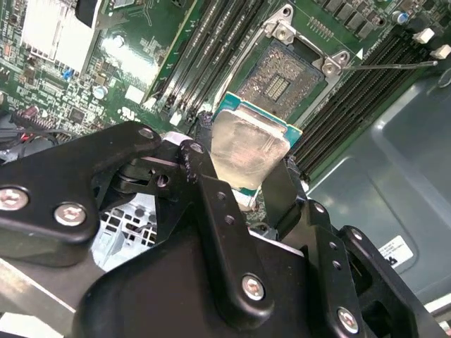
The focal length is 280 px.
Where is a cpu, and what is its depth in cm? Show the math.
Position in the image: (250, 144)
Endpoints: (211, 126), (275, 164)
Span in the image = sqrt((275 - 211)^2 + (164 - 126)^2) = 74 px
Physical span ≈ 4.0 cm
Depth = focal length * physical span / span in the image = 280 * 4.0 / 74 = 15.1 cm
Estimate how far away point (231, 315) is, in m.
0.058
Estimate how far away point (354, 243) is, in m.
0.106
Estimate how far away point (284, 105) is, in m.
0.232
